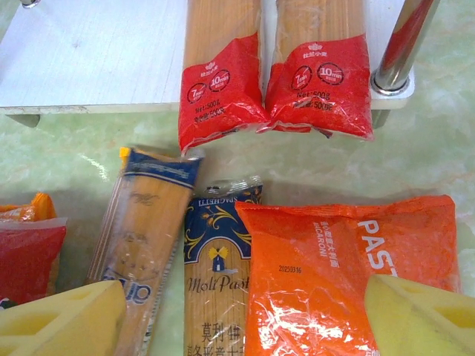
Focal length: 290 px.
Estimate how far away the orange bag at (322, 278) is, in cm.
20.9
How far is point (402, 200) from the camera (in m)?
0.273
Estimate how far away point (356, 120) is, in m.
0.212
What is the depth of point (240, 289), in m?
0.250
